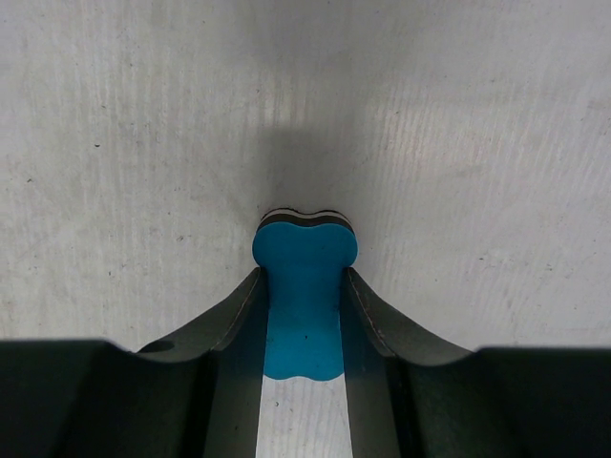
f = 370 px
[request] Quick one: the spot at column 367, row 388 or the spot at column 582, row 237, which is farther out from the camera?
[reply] the spot at column 582, row 237
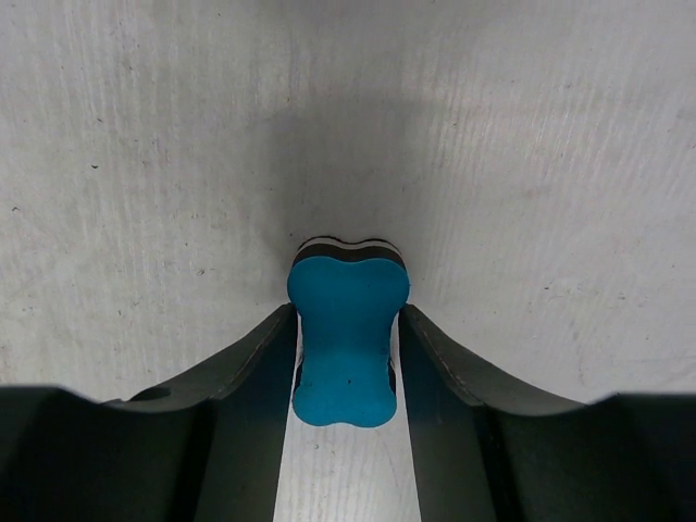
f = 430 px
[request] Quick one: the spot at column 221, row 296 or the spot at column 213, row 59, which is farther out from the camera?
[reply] the spot at column 221, row 296
